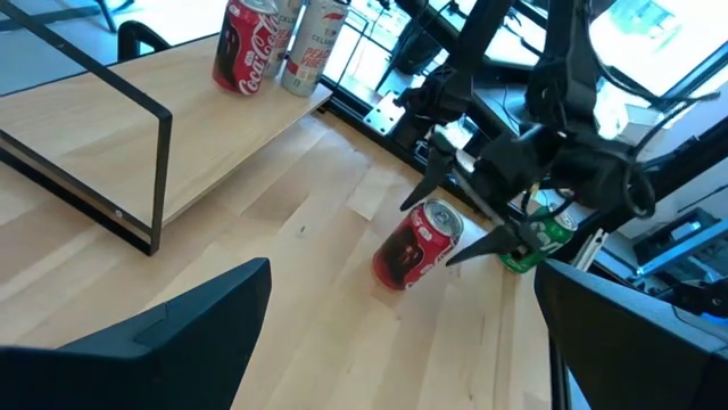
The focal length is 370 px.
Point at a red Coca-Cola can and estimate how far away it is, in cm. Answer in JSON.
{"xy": [423, 238], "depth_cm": 40.9}
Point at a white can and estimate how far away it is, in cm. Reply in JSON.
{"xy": [327, 27], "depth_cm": 51.1}
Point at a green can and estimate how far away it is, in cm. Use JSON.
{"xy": [554, 229], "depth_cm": 55.1}
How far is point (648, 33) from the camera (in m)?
2.94
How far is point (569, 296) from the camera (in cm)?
9.0
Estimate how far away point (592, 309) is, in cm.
8.2
